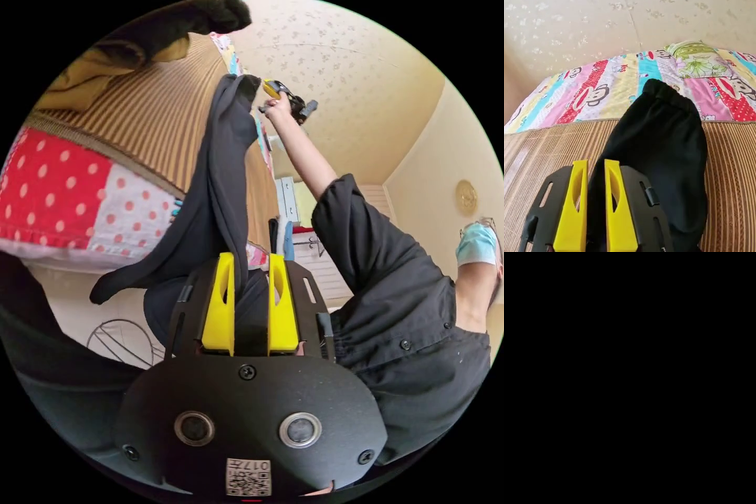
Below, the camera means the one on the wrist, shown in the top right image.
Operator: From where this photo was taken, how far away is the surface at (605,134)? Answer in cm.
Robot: 41.9
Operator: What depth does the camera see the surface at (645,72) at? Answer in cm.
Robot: 70.4
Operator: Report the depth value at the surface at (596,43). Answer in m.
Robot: 0.951
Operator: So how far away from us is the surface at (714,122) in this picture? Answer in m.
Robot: 0.388
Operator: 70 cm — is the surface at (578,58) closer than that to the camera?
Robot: no
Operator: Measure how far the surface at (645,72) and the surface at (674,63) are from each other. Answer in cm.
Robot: 17.0
